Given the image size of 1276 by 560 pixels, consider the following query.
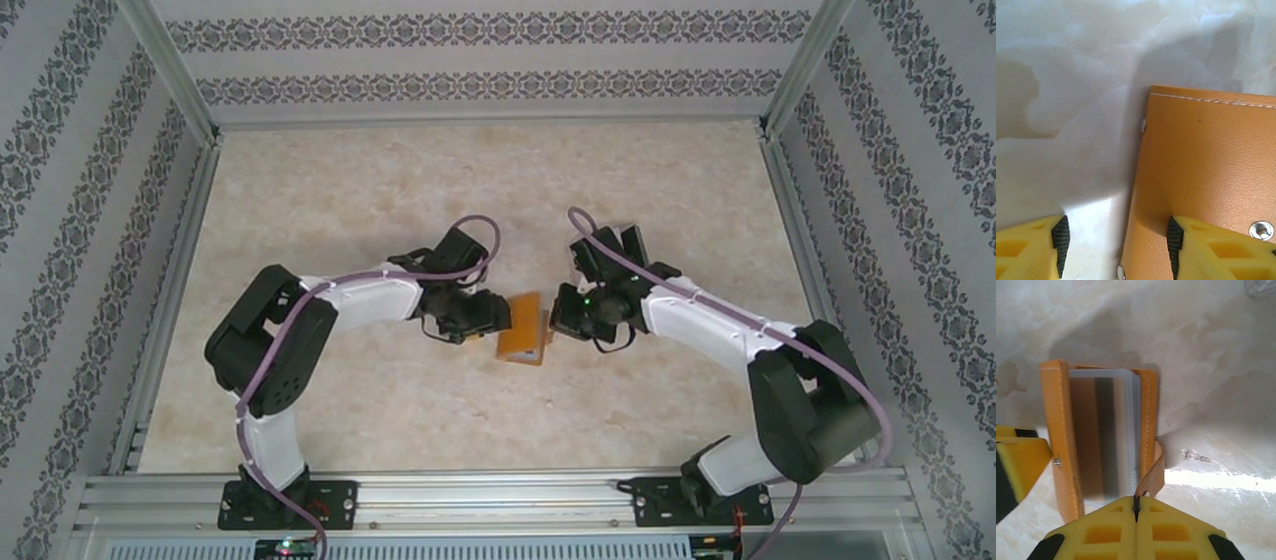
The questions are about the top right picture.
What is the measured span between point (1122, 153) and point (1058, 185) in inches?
1.13

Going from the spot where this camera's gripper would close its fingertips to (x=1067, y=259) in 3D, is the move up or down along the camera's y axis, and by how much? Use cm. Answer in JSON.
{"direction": "down", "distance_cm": 1.7}

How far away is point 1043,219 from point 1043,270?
0.69 inches

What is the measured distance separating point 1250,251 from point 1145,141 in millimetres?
51

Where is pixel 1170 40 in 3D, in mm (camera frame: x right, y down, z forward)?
(13, -39, 92)

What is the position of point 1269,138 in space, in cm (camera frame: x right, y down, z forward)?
(4.7, 0.0, 8.5)

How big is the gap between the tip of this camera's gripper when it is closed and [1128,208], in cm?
1.6

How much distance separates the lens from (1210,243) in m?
0.07

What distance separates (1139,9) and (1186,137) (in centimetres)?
4.8

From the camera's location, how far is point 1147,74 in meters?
0.09

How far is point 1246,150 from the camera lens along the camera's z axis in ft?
0.28

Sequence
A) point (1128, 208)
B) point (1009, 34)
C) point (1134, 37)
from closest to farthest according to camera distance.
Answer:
point (1009, 34)
point (1134, 37)
point (1128, 208)

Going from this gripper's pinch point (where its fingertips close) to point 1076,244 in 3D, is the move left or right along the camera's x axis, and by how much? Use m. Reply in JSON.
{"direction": "left", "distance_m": 0.018}

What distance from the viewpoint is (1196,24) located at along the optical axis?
0.318 feet

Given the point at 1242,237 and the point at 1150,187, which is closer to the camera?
the point at 1242,237

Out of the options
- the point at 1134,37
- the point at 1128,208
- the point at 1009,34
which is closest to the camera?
the point at 1009,34

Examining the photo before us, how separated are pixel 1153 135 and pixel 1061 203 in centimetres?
4.5

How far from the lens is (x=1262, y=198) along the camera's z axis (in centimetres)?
9.1

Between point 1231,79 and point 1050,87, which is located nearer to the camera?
point 1050,87

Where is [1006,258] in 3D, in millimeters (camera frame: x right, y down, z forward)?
(-34, 31, 57)

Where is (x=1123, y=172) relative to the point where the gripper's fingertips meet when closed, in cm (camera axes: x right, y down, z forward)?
(0.2, -2.1, 0.7)

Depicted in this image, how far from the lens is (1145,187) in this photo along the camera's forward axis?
0.318ft

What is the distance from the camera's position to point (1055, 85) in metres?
0.07

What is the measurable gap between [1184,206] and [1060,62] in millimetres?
71

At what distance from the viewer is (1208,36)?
0.10m

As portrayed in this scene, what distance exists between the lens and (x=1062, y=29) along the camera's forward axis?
0.07m

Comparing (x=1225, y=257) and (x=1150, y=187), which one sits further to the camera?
(x=1150, y=187)
